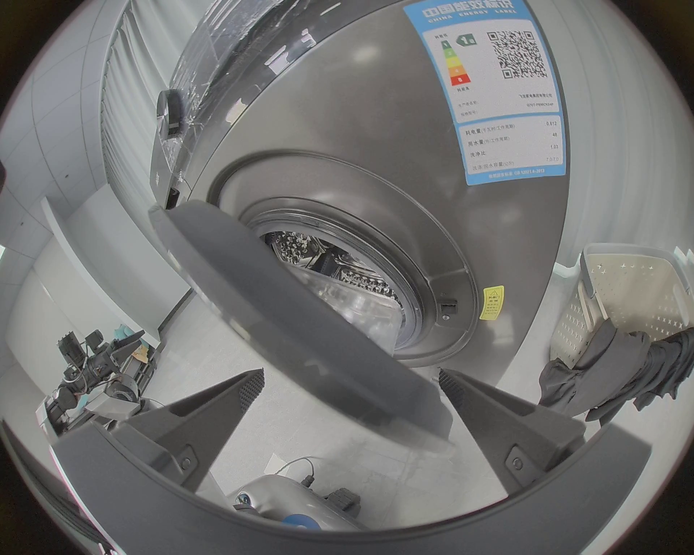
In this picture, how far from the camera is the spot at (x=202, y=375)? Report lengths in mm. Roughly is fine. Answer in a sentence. The camera sees the spot at (x=202, y=375) at a depth of 1079 mm.
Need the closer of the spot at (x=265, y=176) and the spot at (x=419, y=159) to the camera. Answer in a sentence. Comparing how far the spot at (x=265, y=176) and the spot at (x=419, y=159) are from the camera, the nearer is the spot at (x=419, y=159).
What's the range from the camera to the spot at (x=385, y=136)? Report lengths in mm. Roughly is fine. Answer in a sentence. Relative to the camera, the spot at (x=385, y=136) sits at a depth of 97 mm.
